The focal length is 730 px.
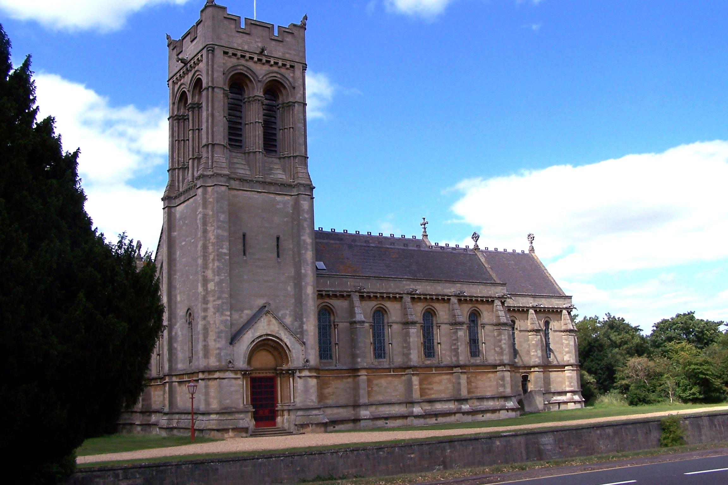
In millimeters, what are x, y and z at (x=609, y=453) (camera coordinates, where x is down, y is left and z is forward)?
(7875, -9149, 27312)

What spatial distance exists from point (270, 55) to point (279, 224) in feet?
31.8

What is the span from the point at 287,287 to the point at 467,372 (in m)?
14.7

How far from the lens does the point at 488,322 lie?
164 ft

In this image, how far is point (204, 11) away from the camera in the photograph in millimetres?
40156

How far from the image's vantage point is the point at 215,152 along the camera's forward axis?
38.8 meters

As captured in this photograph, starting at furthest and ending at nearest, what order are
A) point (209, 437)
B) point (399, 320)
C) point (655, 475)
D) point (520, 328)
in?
point (520, 328) → point (399, 320) → point (209, 437) → point (655, 475)

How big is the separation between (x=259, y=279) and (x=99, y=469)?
1957 centimetres

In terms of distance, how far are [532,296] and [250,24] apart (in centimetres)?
2943

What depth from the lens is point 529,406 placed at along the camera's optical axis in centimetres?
5244

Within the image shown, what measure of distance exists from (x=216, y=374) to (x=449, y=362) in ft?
54.8

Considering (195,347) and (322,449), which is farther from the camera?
(195,347)

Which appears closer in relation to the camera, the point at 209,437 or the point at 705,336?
the point at 209,437

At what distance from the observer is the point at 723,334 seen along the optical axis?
2822 inches

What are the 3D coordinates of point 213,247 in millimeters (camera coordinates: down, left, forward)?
(251, 7690, 37438)

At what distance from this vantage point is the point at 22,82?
1647 centimetres

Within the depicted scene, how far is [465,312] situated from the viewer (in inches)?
1928

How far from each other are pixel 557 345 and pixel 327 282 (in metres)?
22.2

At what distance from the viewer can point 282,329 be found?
126 feet

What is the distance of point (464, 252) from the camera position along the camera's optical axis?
2170 inches

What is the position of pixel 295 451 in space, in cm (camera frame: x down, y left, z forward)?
(669, 219, 2341)

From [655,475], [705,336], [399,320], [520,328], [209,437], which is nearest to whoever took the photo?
[655,475]

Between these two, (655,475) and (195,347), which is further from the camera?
(195,347)
